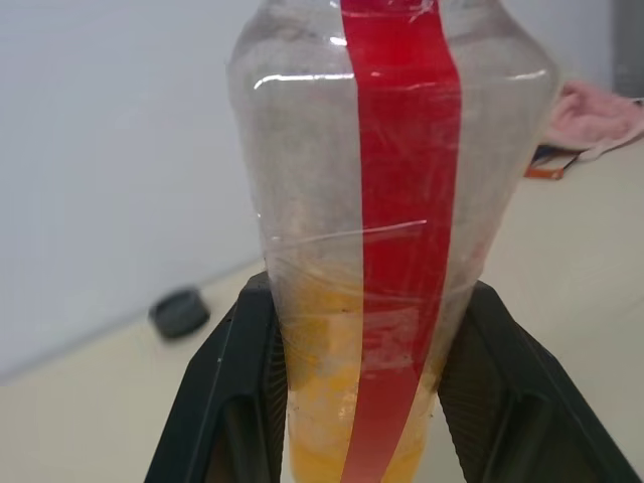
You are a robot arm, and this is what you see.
<question>Of pixel (450, 353) and pixel (615, 125), is the latter farther from the camera?</question>
<answer>Yes.</answer>
<question>Can you measure pixel (615, 125) to pixel (423, 380)?</question>
<answer>0.640 meters.</answer>
<question>Let me know the depth of the drink near (332, 403).</question>
<answer>0.076 meters.</answer>
<question>please estimate depth for pixel (379, 337)</question>
<answer>0.066 meters.</answer>
